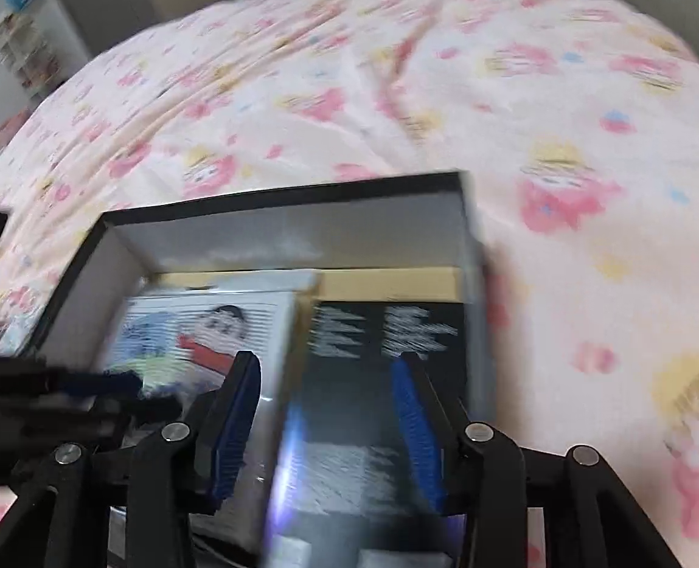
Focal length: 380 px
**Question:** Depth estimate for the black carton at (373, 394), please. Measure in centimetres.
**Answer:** around 20.8 centimeters

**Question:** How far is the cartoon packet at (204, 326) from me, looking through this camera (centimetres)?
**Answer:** around 25.8 centimeters

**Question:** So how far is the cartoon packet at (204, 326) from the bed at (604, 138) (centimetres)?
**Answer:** around 36.0 centimeters

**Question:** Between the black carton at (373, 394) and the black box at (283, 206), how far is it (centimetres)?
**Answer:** around 13.1 centimeters

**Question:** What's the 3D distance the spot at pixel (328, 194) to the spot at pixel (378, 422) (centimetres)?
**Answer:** around 13.9 centimeters

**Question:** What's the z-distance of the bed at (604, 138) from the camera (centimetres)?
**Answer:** around 25.1 centimeters

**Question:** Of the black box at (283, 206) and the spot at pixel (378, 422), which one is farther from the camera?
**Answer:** the black box at (283, 206)

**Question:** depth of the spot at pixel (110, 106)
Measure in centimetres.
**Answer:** around 66.6 centimeters

